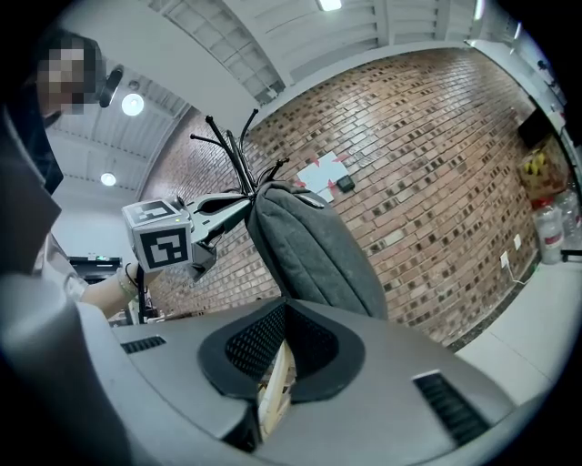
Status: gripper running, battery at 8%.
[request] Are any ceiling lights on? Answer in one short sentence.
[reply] Yes, some ceiling lights are on.
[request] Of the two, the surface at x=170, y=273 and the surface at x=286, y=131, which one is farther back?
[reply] surface at x=170, y=273
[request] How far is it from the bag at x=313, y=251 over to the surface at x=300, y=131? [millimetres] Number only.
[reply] 1105
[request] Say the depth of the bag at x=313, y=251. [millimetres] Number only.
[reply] 191
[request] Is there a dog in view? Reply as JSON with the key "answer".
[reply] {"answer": "no"}
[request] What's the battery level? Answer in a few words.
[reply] 8%
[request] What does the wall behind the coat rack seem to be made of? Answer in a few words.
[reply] Reddish-brown brick
